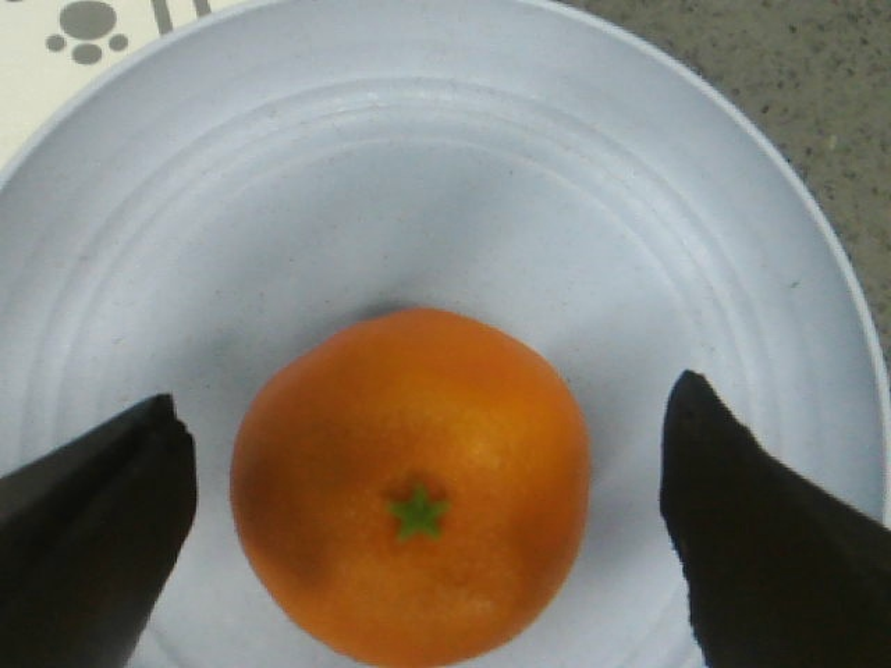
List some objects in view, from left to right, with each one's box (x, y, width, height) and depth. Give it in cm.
- white plate: [0, 0, 888, 668]; 18.5 cm
- paw print placemat: [0, 0, 244, 167]; 18.6 cm

